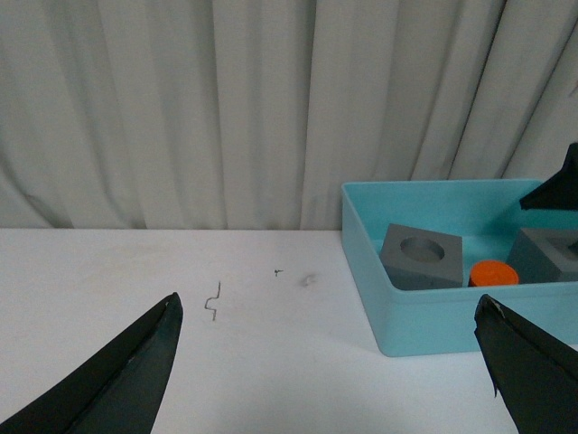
Of the box at pixel (424, 326) and the surface at (468, 219), the one sitting further away is the surface at (468, 219).
In camera coordinates, the surface at (164, 210) has a depth of 57 centimeters.
In the real scene, the box at pixel (424, 326) and the surface at (468, 219) are separated by 28 centimeters, point to point.
From the look of it, the surface at (201, 133) is 50 centimeters from the camera.
A string stretched from the surface at (201, 133) to the surface at (403, 349) would measure 37 centimeters.
From the look of it, the surface at (292, 129) is 50 centimeters from the camera.
